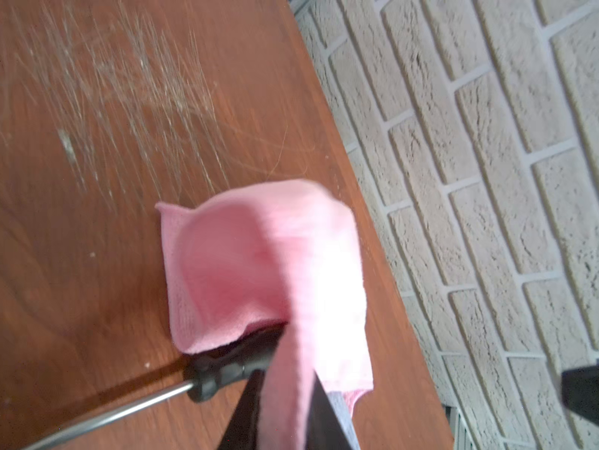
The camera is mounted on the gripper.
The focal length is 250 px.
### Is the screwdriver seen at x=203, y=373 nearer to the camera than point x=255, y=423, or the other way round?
point x=255, y=423

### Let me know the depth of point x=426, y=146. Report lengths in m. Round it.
0.41

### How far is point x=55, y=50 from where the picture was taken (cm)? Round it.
13

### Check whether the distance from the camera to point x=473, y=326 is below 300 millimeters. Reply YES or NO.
NO

